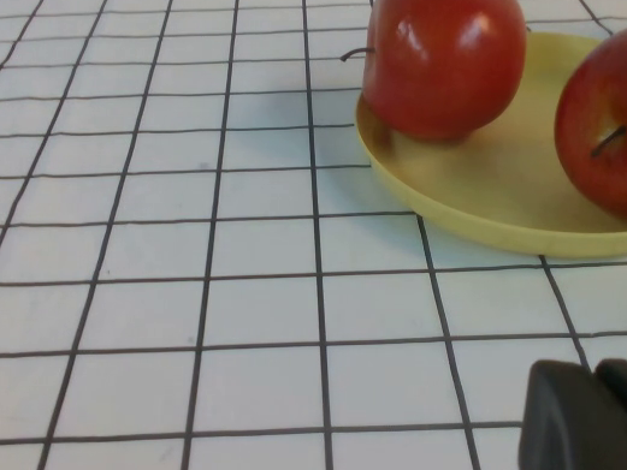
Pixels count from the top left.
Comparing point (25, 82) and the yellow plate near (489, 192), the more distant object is point (25, 82).
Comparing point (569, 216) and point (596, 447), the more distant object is point (569, 216).
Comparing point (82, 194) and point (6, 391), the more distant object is point (82, 194).
